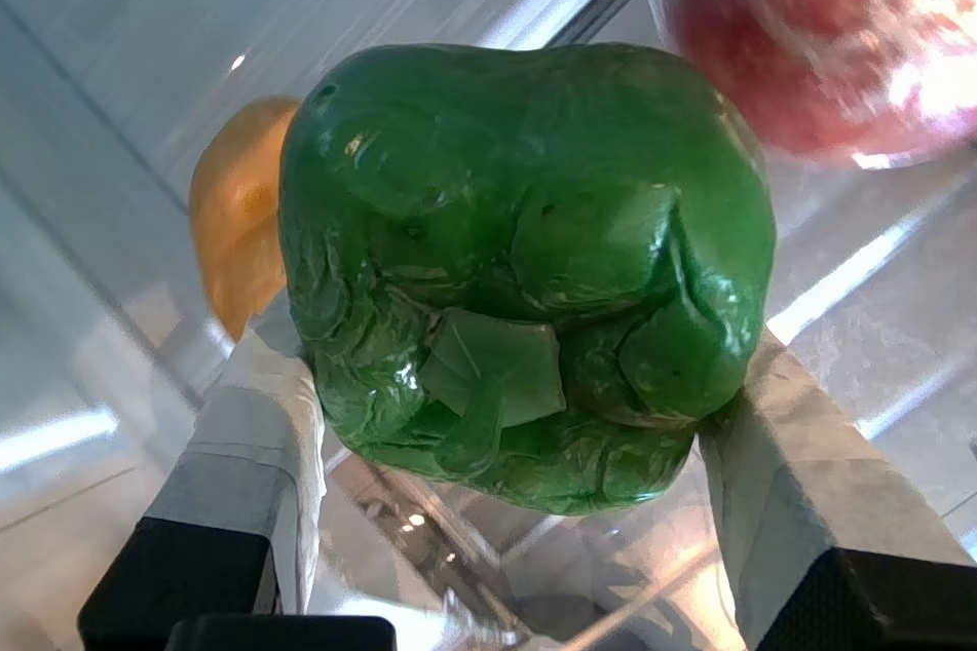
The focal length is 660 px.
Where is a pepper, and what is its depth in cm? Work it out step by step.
Pixel: (529, 218)
Edges: (288, 280), (768, 277)
Apparent size = √((768 − 288)² + (280 − 277)²) = 480 px
Real size ≈ 6.5 cm
Distance = focal length × real size / apparent size = 660 × 6.5 / 480 = 8.9 cm
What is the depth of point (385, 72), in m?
0.087
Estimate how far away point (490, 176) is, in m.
0.083
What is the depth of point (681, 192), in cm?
7.9
